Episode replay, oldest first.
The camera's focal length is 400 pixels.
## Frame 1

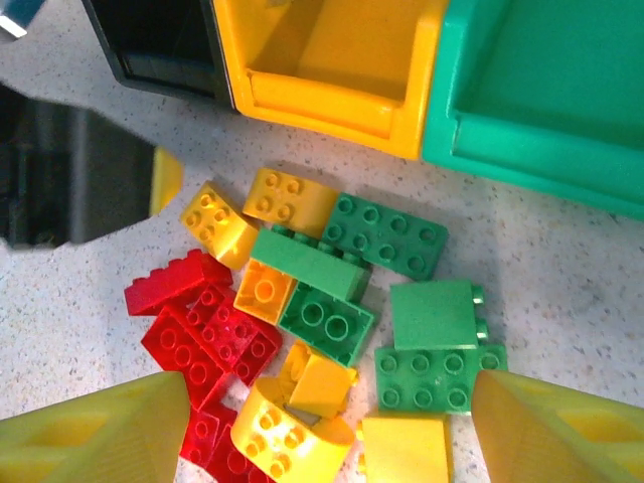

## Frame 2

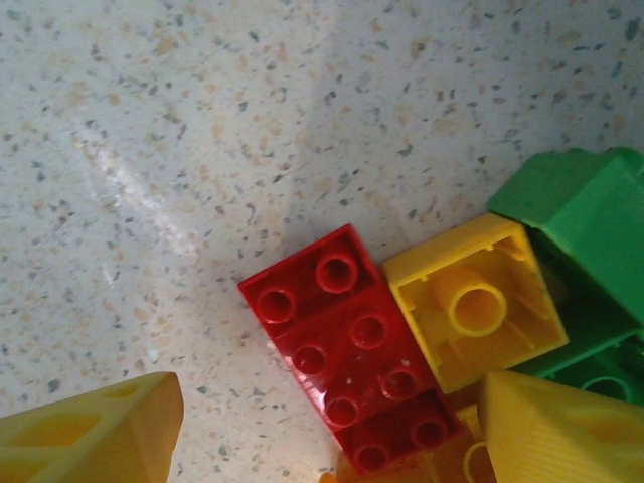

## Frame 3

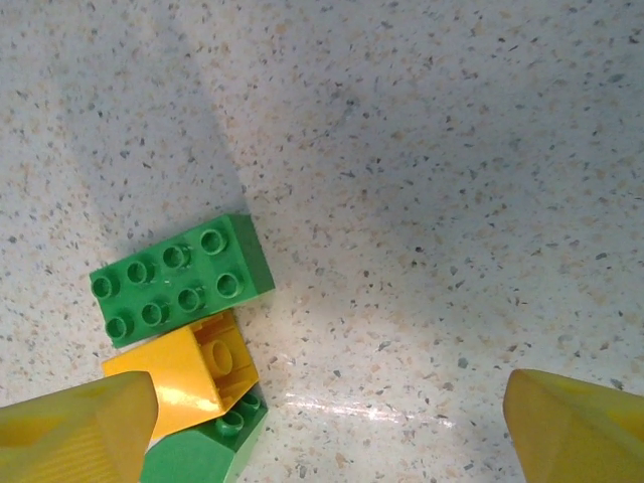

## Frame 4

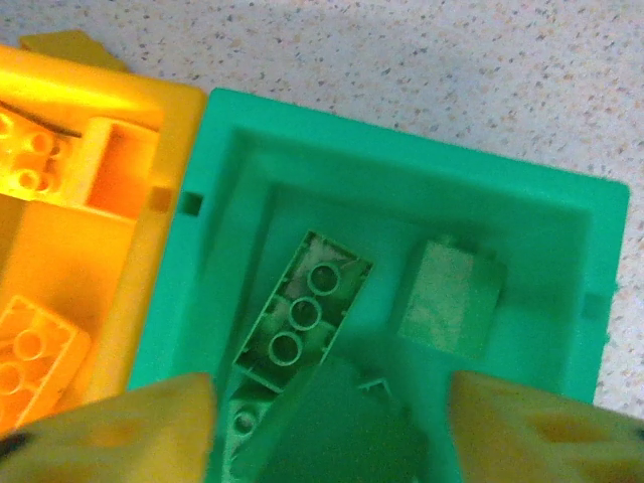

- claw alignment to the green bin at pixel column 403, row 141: Right 21 mm / up 50 mm.
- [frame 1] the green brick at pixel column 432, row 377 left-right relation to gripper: Right.
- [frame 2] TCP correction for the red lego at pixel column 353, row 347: Right 6 mm / up 7 mm.
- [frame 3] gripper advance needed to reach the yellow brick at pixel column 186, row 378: 29 mm.
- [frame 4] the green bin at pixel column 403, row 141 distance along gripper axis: 43 mm.
